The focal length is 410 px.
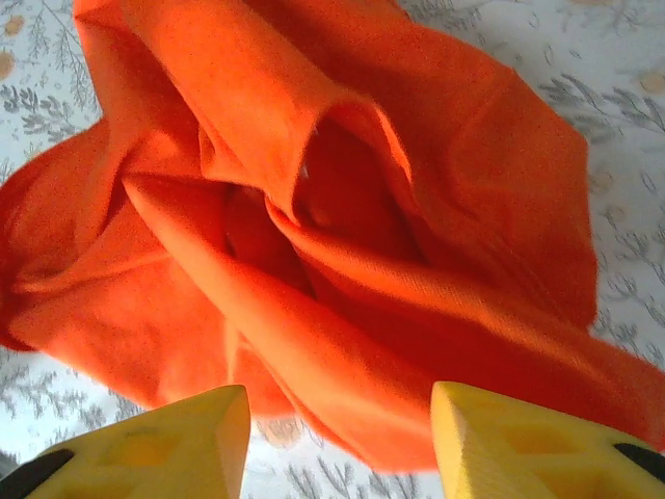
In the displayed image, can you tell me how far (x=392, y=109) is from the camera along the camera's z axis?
17.5 centimetres

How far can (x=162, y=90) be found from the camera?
23.5cm

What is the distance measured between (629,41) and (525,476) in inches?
10.40

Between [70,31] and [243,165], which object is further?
[70,31]

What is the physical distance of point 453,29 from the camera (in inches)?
9.95

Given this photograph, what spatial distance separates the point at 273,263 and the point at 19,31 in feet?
1.205

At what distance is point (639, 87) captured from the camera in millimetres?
220

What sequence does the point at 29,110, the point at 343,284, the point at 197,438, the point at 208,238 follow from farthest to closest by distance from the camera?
the point at 29,110 > the point at 208,238 > the point at 343,284 > the point at 197,438

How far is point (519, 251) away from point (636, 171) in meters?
0.104

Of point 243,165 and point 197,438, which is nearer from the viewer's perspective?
point 197,438

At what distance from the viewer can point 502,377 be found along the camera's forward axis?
13.9cm

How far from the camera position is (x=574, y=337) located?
0.431ft

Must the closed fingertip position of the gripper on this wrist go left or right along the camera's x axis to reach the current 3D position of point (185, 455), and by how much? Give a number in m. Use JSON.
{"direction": "left", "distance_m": 0.024}

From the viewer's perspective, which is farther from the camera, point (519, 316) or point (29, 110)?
point (29, 110)

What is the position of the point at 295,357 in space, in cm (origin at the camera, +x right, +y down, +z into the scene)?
(-1.5, 4.0, 15.2)

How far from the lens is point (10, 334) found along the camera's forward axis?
0.944ft

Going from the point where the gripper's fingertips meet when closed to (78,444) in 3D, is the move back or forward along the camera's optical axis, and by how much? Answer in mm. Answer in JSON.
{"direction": "back", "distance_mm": 27}

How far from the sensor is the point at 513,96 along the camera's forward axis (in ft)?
0.578

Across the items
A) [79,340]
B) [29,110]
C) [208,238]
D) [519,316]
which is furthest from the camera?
[29,110]

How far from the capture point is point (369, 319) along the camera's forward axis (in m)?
0.156

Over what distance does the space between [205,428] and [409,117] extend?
14.7 centimetres

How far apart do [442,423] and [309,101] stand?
0.318 ft

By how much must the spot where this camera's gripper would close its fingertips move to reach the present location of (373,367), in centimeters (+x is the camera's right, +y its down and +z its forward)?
(1.2, 0.6, 4.9)

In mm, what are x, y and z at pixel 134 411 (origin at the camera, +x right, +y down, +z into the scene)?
(-135, 109, 271)

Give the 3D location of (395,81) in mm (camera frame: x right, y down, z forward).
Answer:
(26, -73, 175)

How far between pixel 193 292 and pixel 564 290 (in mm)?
211

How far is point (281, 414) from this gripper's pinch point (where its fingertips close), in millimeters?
157
